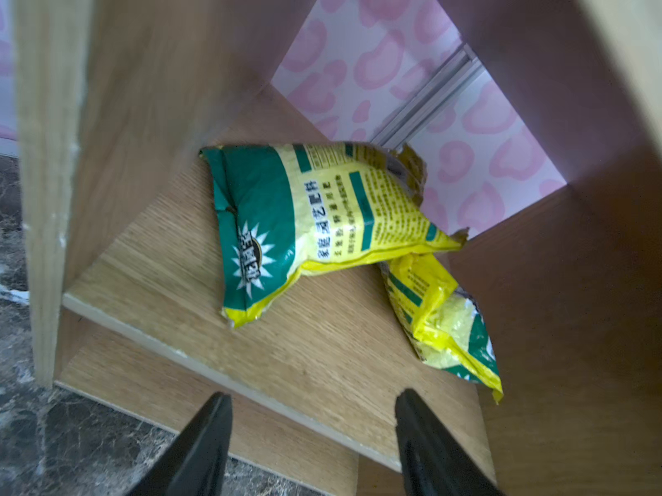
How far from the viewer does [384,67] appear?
0.386 meters

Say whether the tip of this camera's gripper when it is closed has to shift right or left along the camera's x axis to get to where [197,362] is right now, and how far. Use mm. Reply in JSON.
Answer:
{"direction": "left", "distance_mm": 54}

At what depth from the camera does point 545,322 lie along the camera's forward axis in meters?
0.270

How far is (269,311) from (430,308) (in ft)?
0.330

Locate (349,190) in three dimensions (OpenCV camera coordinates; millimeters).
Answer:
(10, -29, 154)

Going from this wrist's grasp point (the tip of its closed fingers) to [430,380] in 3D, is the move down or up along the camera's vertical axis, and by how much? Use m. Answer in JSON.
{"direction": "down", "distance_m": 0.048}

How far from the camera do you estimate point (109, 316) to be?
10.5 centimetres

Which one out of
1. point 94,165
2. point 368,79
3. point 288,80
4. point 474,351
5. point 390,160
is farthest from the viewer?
point 368,79

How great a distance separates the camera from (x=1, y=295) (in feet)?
0.659

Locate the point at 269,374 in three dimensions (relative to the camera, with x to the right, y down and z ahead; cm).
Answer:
(-3.2, 6.1, 14.0)

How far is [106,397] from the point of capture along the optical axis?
20.2 cm

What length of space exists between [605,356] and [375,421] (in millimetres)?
185

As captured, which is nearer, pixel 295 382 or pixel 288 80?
pixel 295 382

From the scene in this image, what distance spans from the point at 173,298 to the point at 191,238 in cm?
3.3

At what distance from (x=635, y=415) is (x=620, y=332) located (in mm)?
57

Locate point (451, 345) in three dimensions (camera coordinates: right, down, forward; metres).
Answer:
(0.088, 0.067, 0.213)

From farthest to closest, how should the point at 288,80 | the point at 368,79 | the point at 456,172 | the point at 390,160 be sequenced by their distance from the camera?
the point at 456,172, the point at 368,79, the point at 288,80, the point at 390,160

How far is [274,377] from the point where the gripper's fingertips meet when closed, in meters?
0.053

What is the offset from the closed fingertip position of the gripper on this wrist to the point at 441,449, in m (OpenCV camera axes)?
(0.033, -0.006, -0.026)

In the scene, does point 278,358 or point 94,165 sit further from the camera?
point 278,358

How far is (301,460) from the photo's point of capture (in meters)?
0.283

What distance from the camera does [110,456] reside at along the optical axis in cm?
20.3

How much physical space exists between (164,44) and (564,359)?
317 millimetres

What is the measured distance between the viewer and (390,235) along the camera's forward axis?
0.160 m

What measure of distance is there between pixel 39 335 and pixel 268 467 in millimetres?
221

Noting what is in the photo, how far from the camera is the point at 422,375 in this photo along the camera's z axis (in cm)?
22.5

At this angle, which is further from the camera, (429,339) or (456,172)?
(456,172)
